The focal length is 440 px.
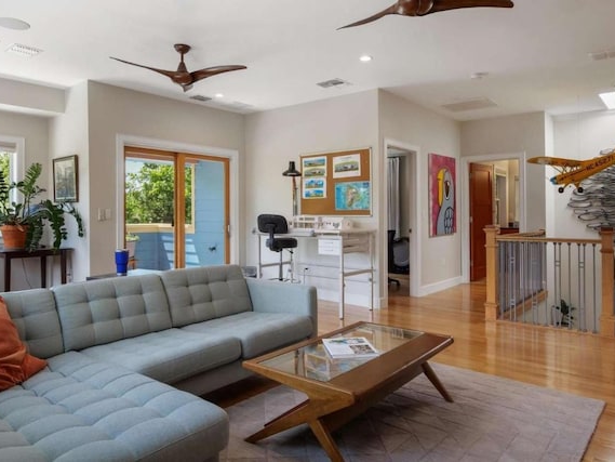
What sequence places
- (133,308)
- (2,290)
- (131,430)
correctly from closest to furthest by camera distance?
(131,430) < (133,308) < (2,290)

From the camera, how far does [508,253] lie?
5.14 meters

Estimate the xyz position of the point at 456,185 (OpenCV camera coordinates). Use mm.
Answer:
(2509, -763, 7356)

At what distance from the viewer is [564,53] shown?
428cm

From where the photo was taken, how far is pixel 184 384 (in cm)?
253

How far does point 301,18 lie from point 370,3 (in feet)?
1.91

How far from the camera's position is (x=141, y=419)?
5.52 ft

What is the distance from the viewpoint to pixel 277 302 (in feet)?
11.5

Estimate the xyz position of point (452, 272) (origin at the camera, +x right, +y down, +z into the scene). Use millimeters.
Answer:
(2386, 676, 7206)

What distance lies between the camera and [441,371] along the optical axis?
10.7 ft

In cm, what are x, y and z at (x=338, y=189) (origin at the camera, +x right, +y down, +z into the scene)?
(43, -56, 595)

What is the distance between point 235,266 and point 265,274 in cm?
302

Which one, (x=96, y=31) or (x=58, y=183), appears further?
(x=58, y=183)

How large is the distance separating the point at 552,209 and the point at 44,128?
7.54 meters

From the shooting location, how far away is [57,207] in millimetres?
5354

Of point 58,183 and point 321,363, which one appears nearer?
point 321,363

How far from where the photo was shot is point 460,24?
3643mm

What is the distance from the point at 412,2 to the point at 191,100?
407 centimetres

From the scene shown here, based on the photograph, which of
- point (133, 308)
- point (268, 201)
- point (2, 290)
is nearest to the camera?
point (133, 308)

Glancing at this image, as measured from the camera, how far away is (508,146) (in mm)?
6914

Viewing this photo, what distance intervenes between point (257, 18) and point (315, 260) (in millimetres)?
3460

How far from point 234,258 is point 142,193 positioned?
5.72 feet

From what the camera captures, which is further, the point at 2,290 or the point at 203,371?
the point at 2,290
